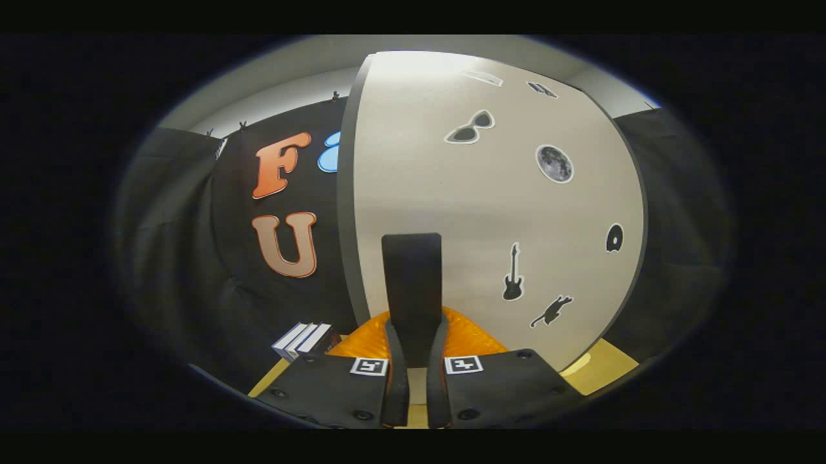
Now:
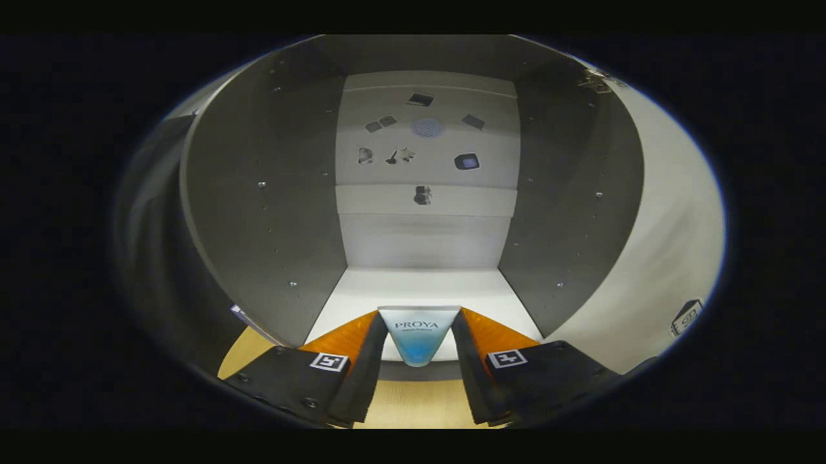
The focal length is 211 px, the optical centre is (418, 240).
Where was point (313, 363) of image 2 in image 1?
on the gripper
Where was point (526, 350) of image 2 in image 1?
on the gripper
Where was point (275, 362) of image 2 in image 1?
on the gripper
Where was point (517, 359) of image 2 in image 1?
on the gripper
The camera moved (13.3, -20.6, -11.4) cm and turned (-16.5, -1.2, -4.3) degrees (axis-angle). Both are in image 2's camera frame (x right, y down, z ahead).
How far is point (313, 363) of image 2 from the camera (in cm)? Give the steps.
In image 1: it moves with the camera, so can't triangulate
Depth by eye ≈ 6.8 cm
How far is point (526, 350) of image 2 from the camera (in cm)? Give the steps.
In image 1: it moves with the camera, so can't triangulate
Depth by eye ≈ 7.7 cm
